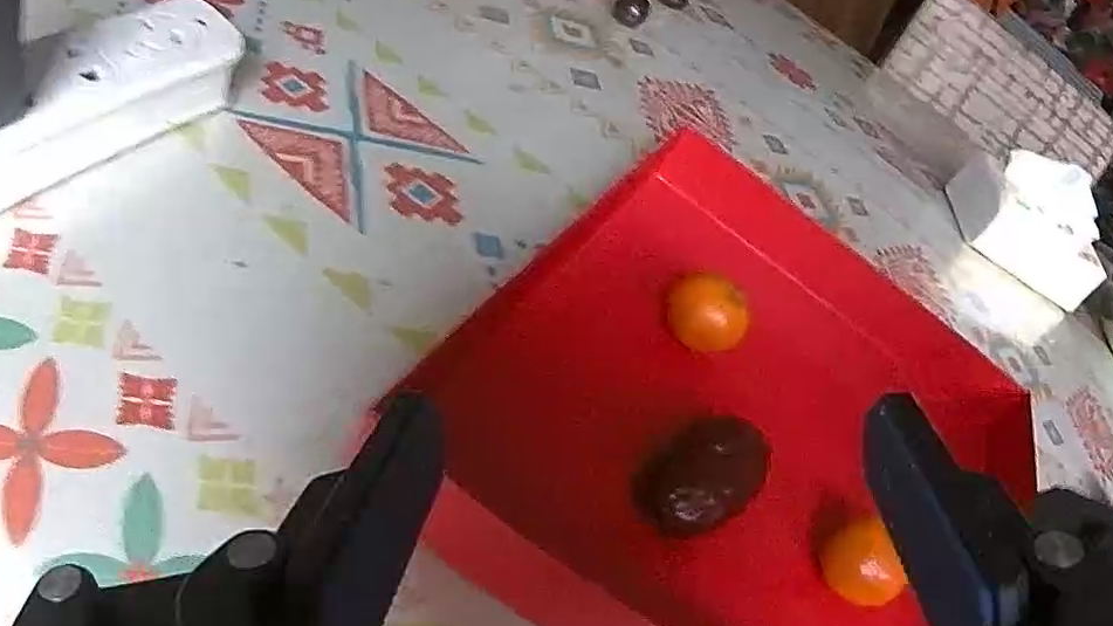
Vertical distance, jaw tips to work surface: 0.09 metres.
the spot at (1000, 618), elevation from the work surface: 0.14 metres.
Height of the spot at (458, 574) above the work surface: 0.00 metres.
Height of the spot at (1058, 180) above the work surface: 0.08 metres.
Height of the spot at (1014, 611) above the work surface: 0.14 metres.
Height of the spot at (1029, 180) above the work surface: 0.07 metres.
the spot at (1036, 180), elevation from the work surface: 0.07 metres.
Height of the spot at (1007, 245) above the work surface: 0.02 metres.
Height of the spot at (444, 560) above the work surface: 0.00 metres.
